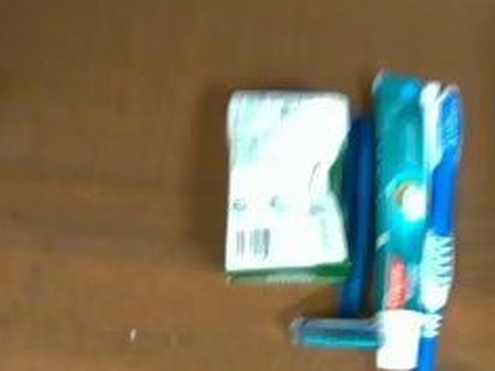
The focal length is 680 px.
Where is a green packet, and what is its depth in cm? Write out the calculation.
Location: (286, 124)
Edge pixels: (287, 93), (287, 281)
Apparent size = 281 - 93 = 188 px
Real size ≈ 8.9 cm
Depth = focal length × real size / apparent size = 680 × 8.9 / 188 = 32.2 cm
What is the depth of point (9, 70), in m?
0.342
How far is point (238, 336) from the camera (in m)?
0.309
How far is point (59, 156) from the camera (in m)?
0.329
